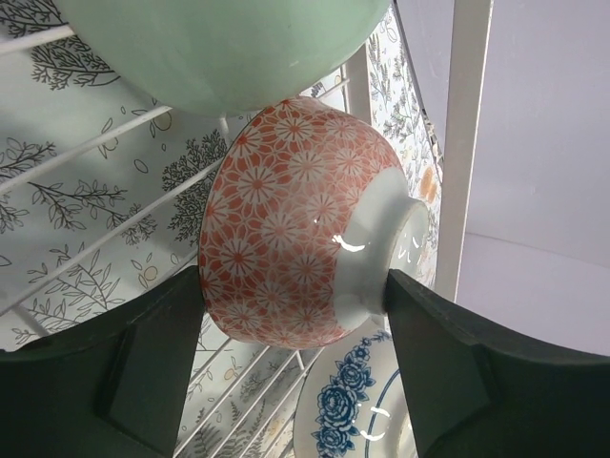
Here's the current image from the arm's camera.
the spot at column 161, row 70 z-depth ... 4 inches.
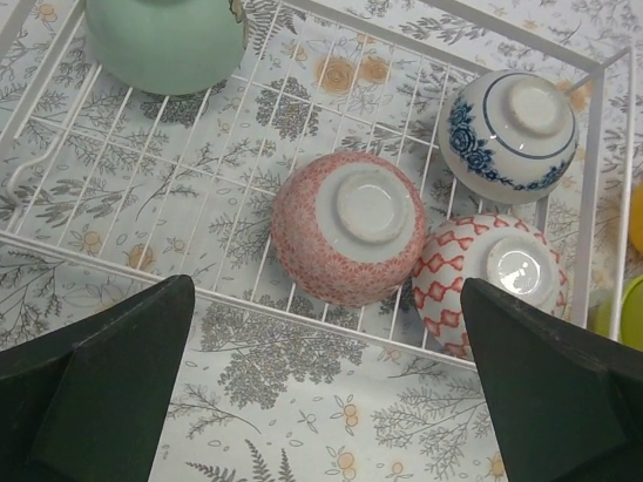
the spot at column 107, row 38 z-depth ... 12 inches.
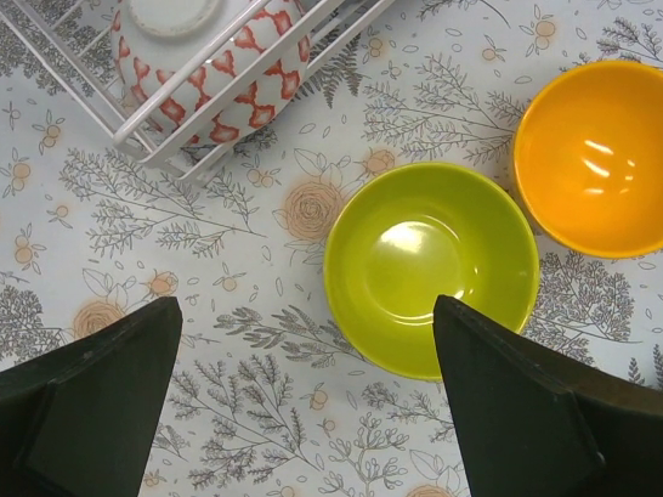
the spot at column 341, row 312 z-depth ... 10 inches.
